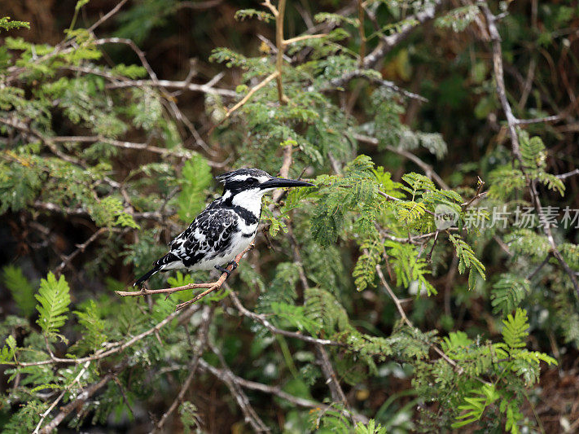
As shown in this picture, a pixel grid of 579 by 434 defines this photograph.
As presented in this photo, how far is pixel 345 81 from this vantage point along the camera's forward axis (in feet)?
20.9

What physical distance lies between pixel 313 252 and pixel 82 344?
1.33 m

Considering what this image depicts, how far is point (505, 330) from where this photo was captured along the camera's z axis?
4.67 m

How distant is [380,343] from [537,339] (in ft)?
8.00

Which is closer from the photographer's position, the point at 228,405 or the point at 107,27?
the point at 228,405

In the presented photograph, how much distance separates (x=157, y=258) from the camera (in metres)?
5.64

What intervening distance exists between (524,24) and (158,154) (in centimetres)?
290

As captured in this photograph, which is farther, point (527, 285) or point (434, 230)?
point (527, 285)

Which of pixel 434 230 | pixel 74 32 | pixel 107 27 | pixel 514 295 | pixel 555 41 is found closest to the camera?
pixel 434 230

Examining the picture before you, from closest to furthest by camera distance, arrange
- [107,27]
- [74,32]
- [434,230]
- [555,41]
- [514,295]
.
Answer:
[434,230] < [514,295] < [74,32] < [555,41] < [107,27]

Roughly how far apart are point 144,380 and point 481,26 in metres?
3.15

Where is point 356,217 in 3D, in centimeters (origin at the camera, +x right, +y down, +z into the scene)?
(31, 0, 519)

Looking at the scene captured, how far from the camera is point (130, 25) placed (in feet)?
28.0

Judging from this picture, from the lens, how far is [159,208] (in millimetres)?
6039

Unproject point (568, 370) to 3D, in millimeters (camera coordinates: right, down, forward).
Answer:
(1790, 989, 7126)

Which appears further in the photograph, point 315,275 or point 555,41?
point 555,41

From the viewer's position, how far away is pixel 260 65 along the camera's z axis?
575cm

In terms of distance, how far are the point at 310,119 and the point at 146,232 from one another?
119 centimetres

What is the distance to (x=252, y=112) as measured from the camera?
5.28m

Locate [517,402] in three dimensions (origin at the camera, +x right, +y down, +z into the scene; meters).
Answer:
(0.97, 0.79, 4.71)

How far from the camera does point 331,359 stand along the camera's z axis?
244 inches

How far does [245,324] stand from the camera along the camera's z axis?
8.21 metres

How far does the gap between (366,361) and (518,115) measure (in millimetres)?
3076
